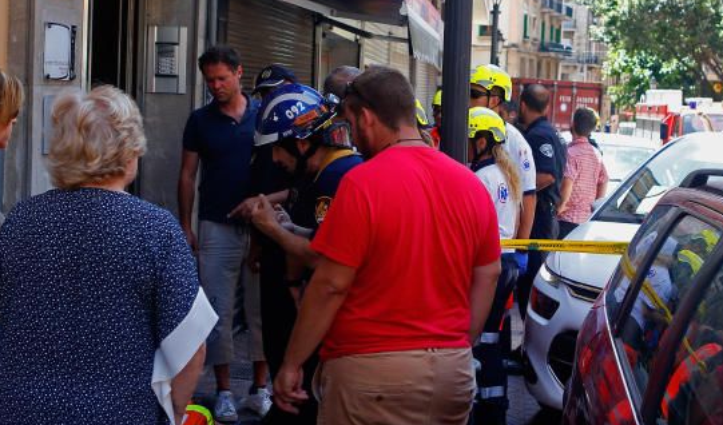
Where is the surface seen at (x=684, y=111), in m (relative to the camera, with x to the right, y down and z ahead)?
(6.88, -2.15, 24.91)

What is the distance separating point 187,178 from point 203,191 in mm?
152

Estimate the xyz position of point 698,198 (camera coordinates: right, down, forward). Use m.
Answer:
(1.02, -0.04, 3.56)

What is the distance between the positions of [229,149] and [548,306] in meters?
1.99

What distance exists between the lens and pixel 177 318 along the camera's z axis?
2.99 metres

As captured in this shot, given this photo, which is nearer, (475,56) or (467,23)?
(467,23)

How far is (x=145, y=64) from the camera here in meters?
8.78

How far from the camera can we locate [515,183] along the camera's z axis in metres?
6.65

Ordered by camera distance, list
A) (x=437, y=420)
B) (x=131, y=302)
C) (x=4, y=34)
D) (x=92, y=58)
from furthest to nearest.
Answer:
(x=92, y=58) → (x=4, y=34) → (x=437, y=420) → (x=131, y=302)

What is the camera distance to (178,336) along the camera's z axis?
2.99 meters

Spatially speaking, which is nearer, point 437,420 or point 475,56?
point 437,420

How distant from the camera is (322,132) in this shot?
15.4 feet

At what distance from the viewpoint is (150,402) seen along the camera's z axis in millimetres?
3023

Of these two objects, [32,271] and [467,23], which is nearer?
[32,271]

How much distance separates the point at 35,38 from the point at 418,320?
3.13 m

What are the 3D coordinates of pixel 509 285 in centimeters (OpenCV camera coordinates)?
(75, 37, 604)

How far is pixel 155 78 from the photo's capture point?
8.76 m

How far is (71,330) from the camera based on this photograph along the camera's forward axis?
9.64 ft

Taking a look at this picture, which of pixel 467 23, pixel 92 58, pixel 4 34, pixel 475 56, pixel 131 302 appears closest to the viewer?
pixel 131 302

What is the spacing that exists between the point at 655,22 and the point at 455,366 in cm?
4320

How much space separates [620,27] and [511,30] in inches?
1048

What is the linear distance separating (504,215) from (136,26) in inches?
139

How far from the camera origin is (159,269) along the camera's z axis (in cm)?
296
